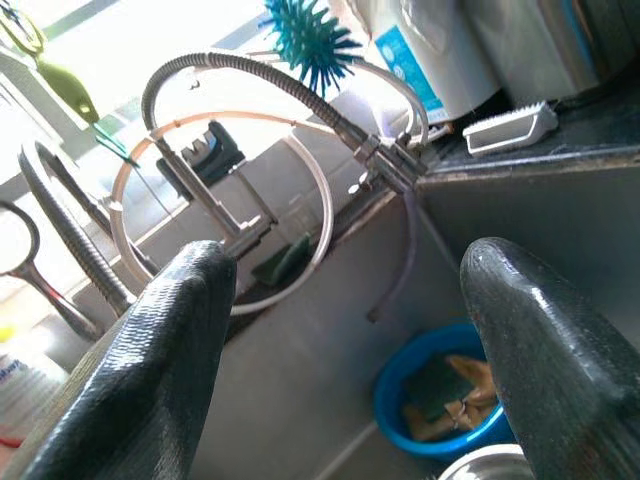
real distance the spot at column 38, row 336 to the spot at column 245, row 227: 24.5 centimetres
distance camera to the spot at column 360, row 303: 47.4 centimetres
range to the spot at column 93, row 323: 43.3 centimetres
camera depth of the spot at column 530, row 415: 7.1 centimetres
